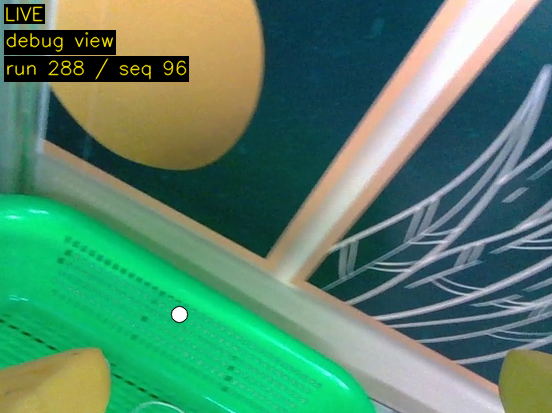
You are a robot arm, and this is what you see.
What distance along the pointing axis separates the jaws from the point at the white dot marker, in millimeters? 193 mm.
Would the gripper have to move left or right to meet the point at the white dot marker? Left.
